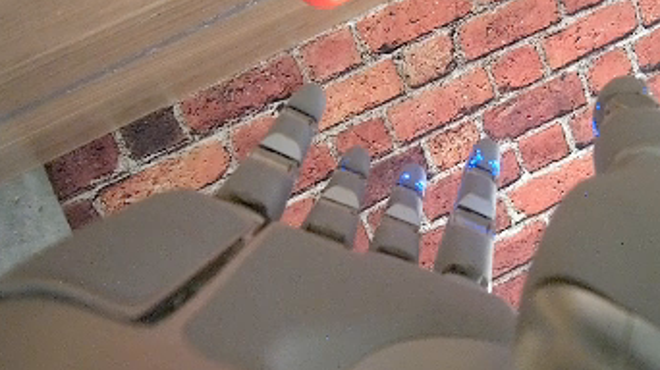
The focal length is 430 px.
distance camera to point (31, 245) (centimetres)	76.8
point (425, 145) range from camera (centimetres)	69.5
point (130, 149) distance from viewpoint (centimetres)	74.6
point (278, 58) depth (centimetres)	69.5
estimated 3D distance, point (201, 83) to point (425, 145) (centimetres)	34.7
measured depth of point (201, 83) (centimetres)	67.3
